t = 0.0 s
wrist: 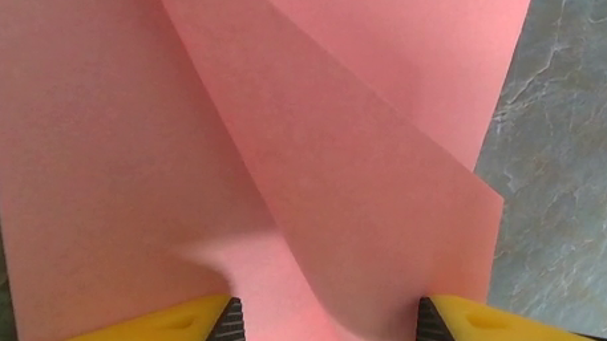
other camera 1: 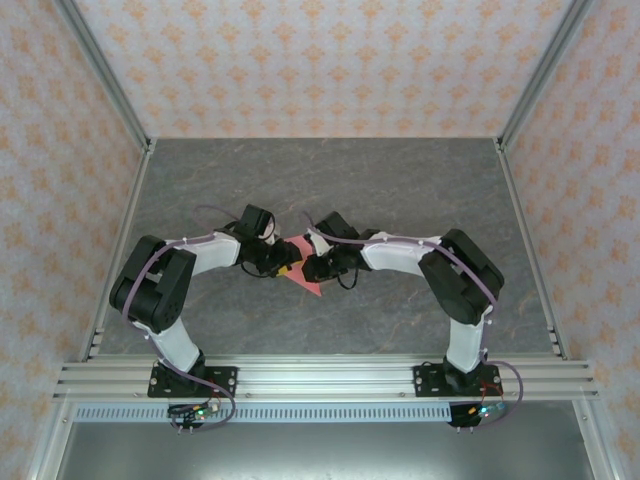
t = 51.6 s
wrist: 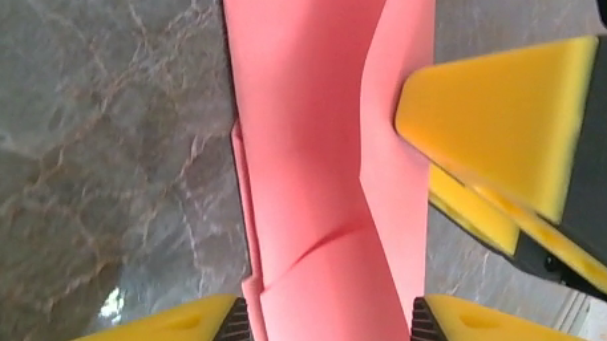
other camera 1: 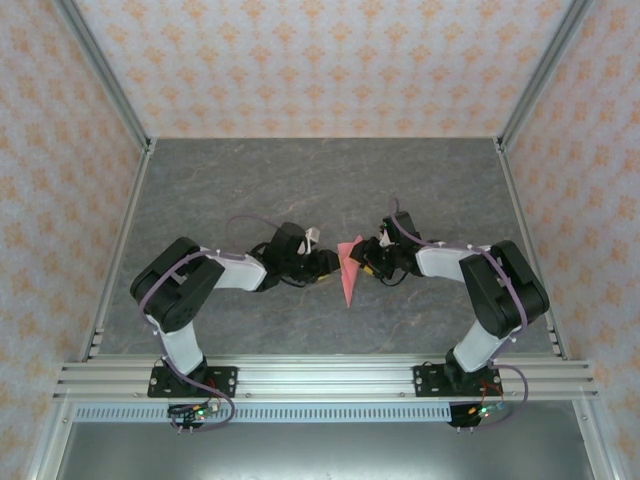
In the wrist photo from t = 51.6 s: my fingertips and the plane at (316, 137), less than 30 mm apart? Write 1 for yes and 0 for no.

0

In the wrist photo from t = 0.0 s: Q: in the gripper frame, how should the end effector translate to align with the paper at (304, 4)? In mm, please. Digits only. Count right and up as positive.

-4, +55

